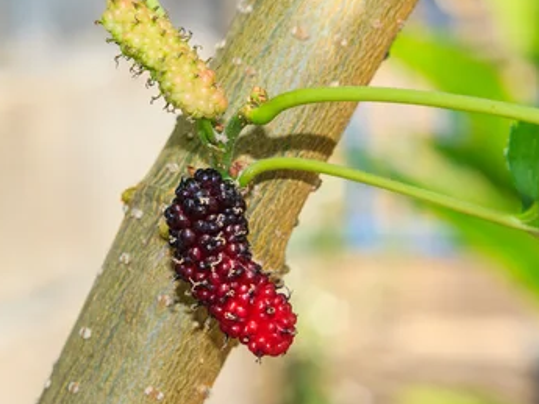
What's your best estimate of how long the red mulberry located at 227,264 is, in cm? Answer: I'd say 2.7 cm.
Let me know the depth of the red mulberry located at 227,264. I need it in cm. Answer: About 23.6 cm from the camera.
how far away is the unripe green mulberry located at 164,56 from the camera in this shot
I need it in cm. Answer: 22.9 cm or so.
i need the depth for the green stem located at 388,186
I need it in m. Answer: Depth: 0.230 m.
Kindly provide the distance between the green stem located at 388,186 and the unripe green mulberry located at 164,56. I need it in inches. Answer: Roughly 1.3 in in a straight line.
